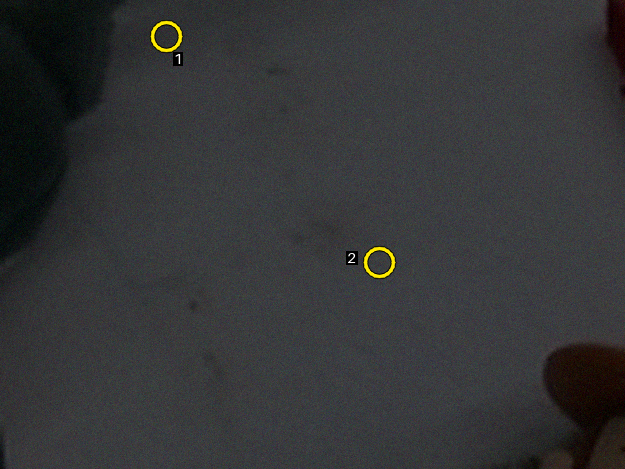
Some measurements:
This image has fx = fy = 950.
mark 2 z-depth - 20.6 cm
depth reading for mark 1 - 25.4 cm
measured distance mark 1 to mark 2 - 9.1 cm
